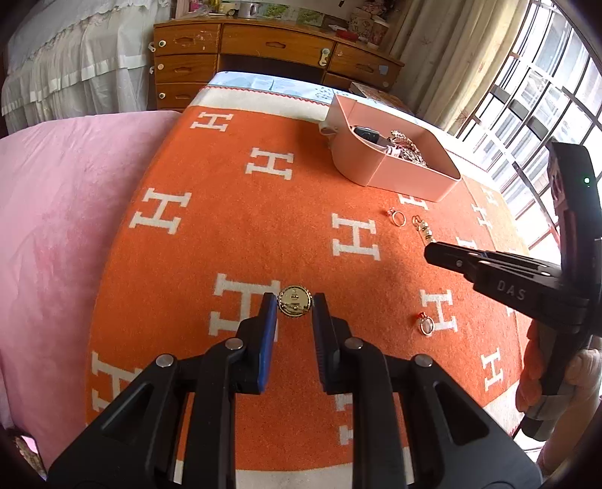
Input: Work out how far the spot at pixel 333,44 is from the camera's viewpoint. In m, please.
Output: 0.735 m
Input: How far into the scene is the spot at pixel 110,194, counting from the camera in m?
Output: 0.301 m
Input: Depth check: is the spot at pixel 206,52 in front of the spot at pixel 230,233 from the camera's point of view?
Output: no
Input: Tell me the distance between the camera and the spot at pixel 319,212. In m, please.
Output: 0.208 m
Input: What's the depth to the spot at pixel 191,171 in m?
Output: 0.202 m
